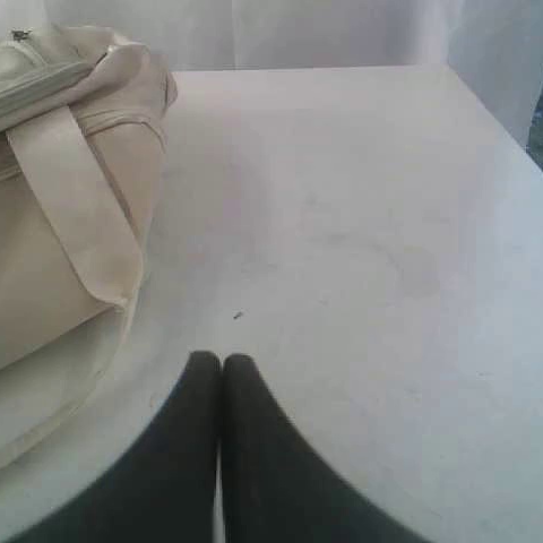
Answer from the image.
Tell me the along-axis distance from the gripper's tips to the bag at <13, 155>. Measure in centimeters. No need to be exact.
I'd say 18cm.
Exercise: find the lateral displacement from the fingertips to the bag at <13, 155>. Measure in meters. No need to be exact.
0.10m to the left to line up with the bag at <13, 155>.
